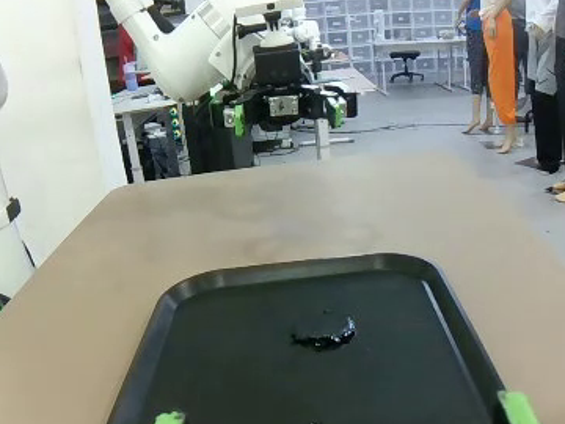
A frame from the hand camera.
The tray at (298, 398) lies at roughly 14.1 inches from the camera.
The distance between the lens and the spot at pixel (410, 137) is 182.4 inches.
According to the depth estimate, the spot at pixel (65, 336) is 19.4 inches from the camera.
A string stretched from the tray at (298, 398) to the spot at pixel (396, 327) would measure 4.0 inches.
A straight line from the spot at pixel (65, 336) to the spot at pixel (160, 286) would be 4.6 inches long.
